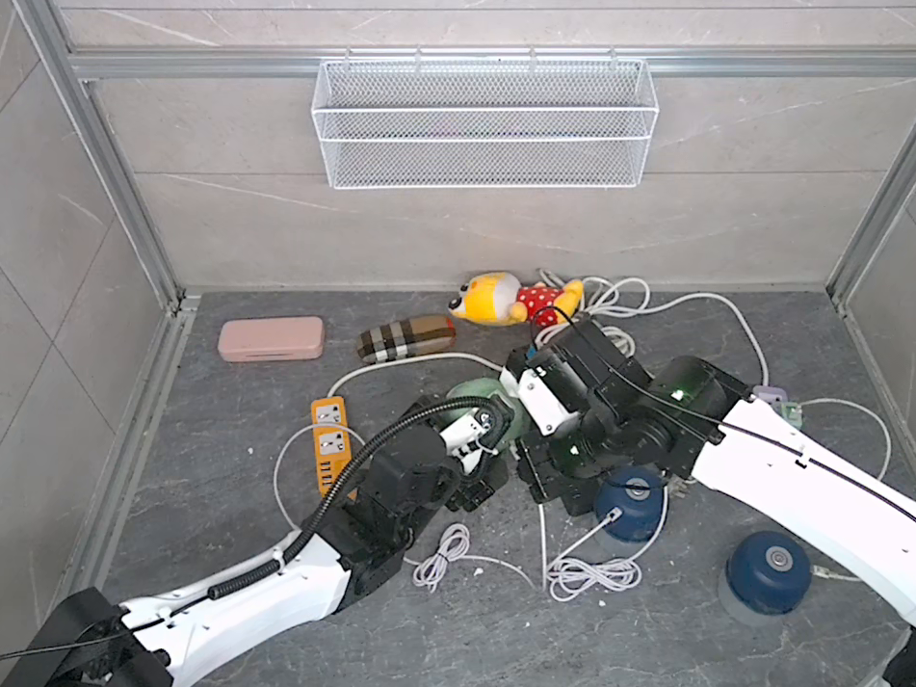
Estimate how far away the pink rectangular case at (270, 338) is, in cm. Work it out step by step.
Real size ~ 17.0 cm
Edge pixels: (218, 338), (323, 338)
Apparent size = 323 - 218 = 105 px
Focal length ~ 700 px
Distance = focal length * real size / apparent size = 700 * 17.0 / 105 = 113.3 cm
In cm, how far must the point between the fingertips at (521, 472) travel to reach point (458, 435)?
8.5
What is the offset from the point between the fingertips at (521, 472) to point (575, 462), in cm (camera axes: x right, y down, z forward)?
4.1, -3.1, -12.5
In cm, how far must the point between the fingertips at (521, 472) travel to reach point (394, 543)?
17.7
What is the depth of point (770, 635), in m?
0.862
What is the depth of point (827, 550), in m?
0.486
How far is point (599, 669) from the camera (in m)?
0.839
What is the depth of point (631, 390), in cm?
57.5
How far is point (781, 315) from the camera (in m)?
1.206
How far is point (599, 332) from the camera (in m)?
0.580
